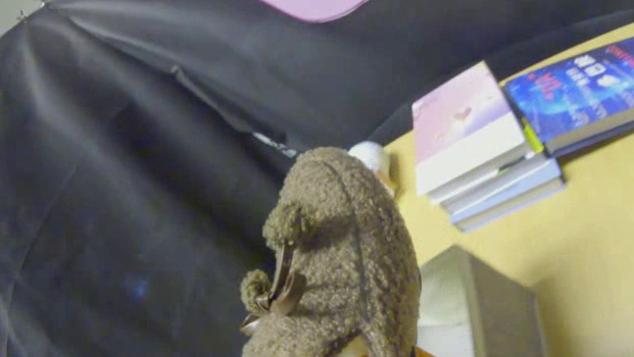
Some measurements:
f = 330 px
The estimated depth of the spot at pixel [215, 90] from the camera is 88.8 centimetres.
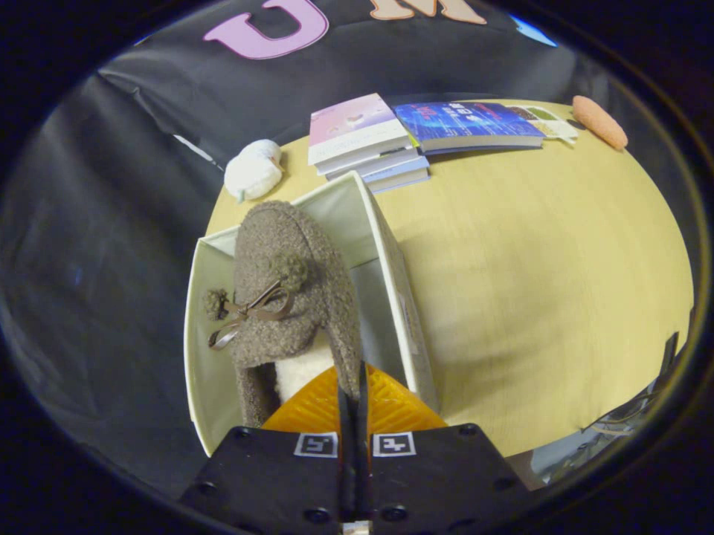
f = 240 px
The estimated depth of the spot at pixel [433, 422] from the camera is 7.6 centimetres.
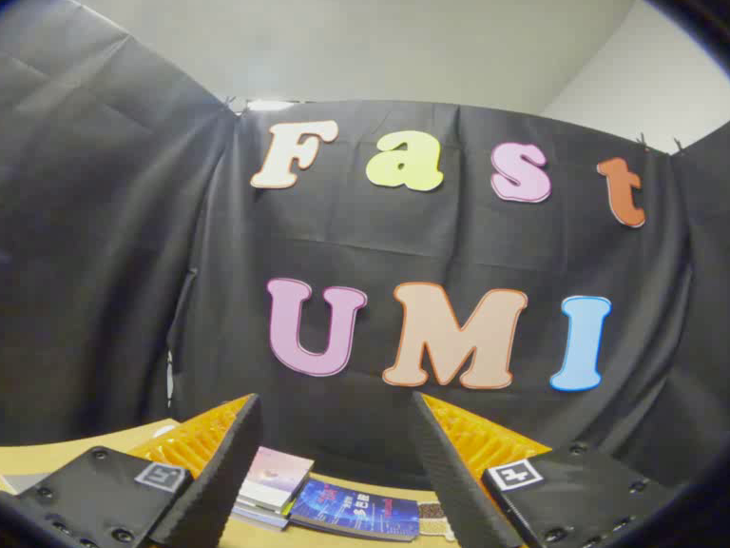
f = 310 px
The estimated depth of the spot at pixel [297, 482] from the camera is 49.1 centimetres.
